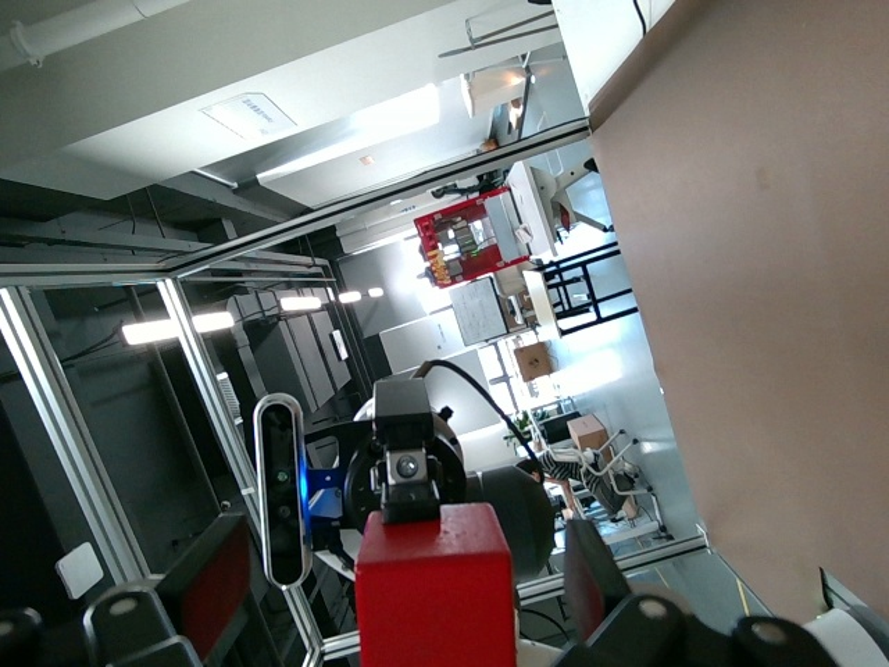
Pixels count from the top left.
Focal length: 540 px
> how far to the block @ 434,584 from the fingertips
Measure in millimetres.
16 millimetres
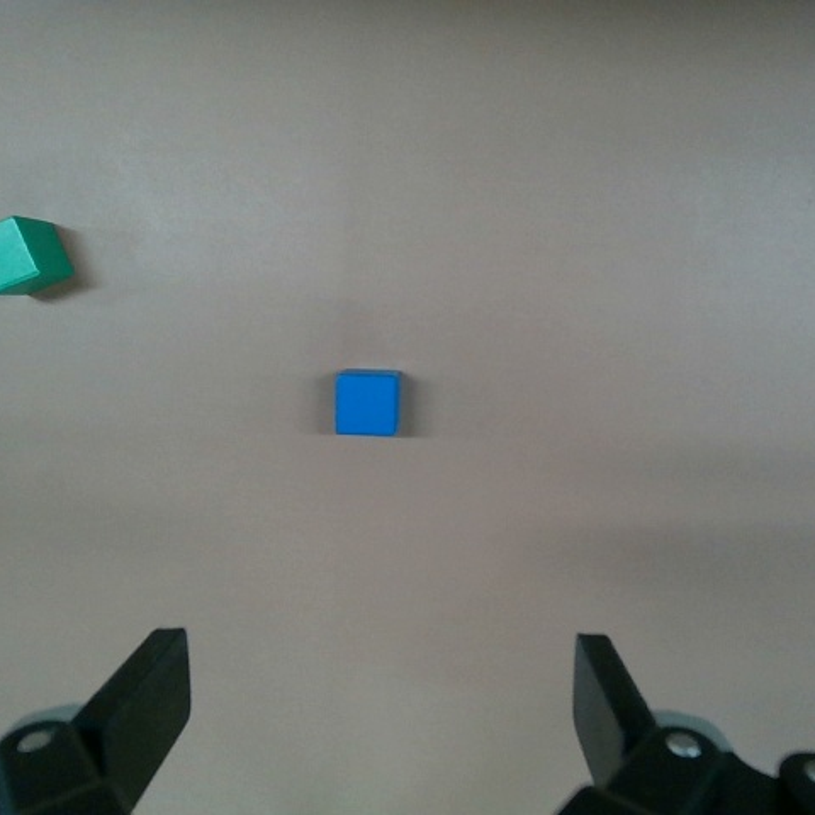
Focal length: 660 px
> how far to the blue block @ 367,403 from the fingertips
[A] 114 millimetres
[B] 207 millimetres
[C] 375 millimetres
[C]
